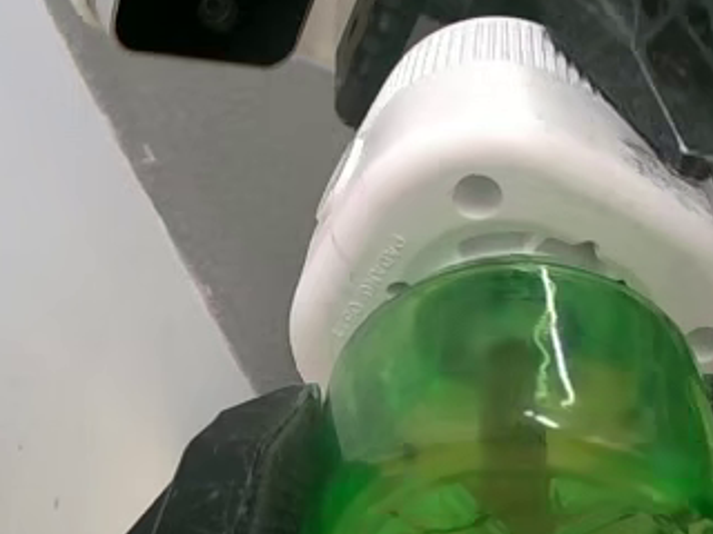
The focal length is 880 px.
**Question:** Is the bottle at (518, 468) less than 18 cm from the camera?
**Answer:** yes

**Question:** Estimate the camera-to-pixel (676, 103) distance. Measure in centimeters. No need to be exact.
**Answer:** 11 cm.

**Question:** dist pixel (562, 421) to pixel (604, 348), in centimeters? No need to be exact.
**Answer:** Around 1 cm.

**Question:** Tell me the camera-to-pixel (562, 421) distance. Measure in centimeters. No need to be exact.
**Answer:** Close to 7 cm.

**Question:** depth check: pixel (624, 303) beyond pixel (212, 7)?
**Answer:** no

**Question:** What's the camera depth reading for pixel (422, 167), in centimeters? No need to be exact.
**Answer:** Close to 10 cm.

